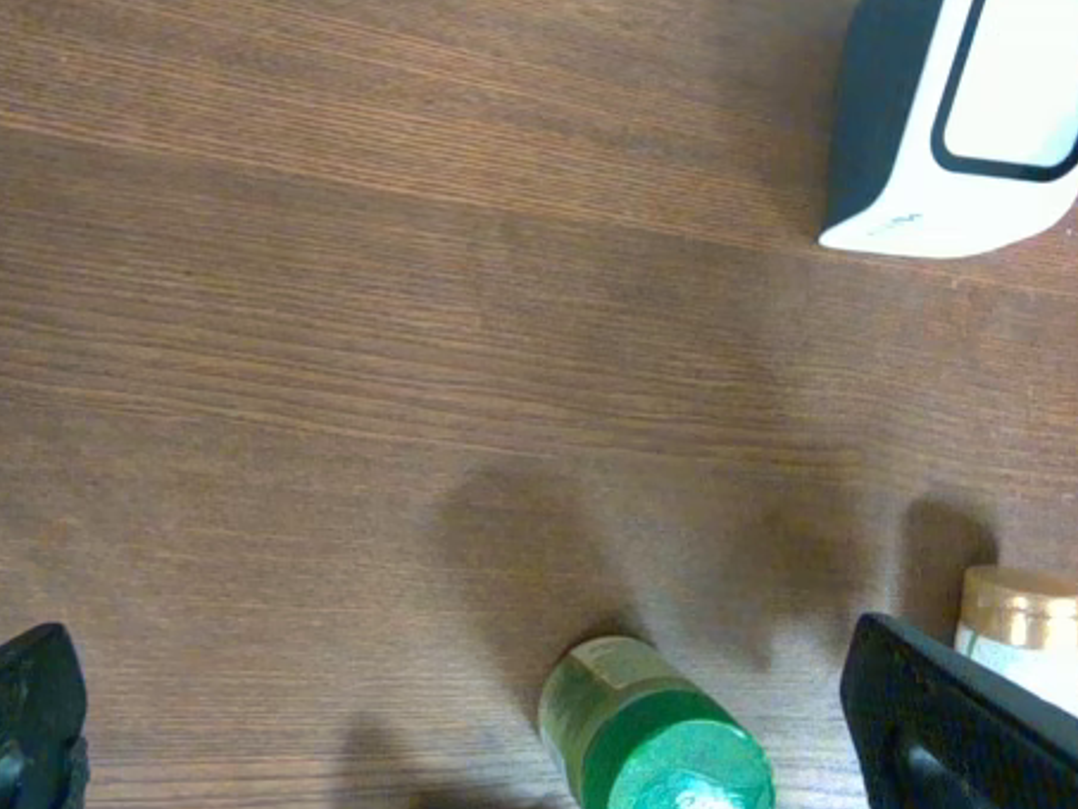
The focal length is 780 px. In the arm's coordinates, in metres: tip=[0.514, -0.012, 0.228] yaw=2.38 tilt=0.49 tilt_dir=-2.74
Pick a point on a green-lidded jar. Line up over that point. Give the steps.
Green-lidded jar: pixel (660, 757)
Spot straight below the gripper: (353, 461)
Offset right in the picture ~ 0.103 m
Offset up in the picture ~ -0.098 m
Picture right, in the arm's axes = (cos(yaw), sin(yaw)) = (cos(2.38), sin(2.38)) = (-0.724, 0.690)
Picture up, in the arm's axes = (-sin(yaw), cos(yaw)) = (-0.690, -0.724)
Move = offset right * picture right + offset up * picture up = 0.103 * (-0.724, 0.690) + (-0.098) * (-0.690, -0.724) = (-0.007, 0.142) m
New position = tip + move = (0.514, -0.012) + (-0.007, 0.142) = (0.507, 0.130) m
Distance to move = sqrt((-0.007)**2 + 0.142**2) = 0.142 m
Lined up before moving (within 0.02 m)? 0.142 >= 0.02, so no
